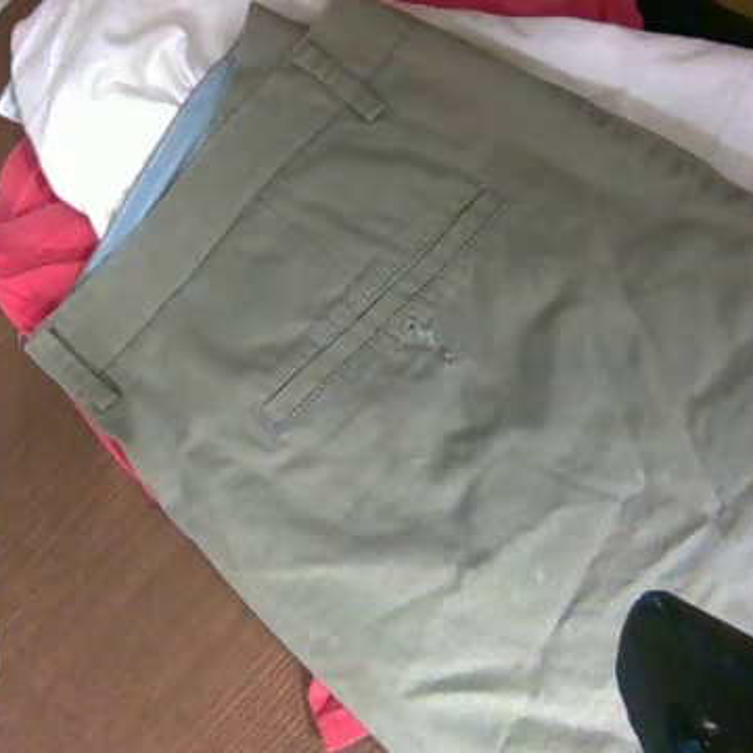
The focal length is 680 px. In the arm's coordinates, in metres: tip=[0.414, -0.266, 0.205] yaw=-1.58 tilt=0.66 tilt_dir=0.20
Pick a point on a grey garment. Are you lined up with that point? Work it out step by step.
Grey garment: at (503, 385)
Going straight down, the gripper lands at: (375, 557)
Offset right in the picture ≈ 0.050 m
Offset up in the picture ≈ 0.066 m
Picture right, in the arm's axes = (cos(yaw), sin(yaw)) = (cos(-1.58), sin(-1.58)) = (-0.009, -1.000)
Picture up, in the arm's axes = (-sin(yaw), cos(yaw)) = (1.000, -0.009)
Move = offset right · picture right + offset up · picture up = 0.050 · (-0.009, -1.000) + 0.066 · (1.000, -0.009) = (0.066, -0.051) m
New position = tip + move = (0.414, -0.266) + (0.066, -0.051) = (0.480, -0.317) m
Distance to move = √(0.066² + (-0.051)²) = 0.083 m
Lined up (within 0.02 m)? 0.083 ≥ 0.02, so no
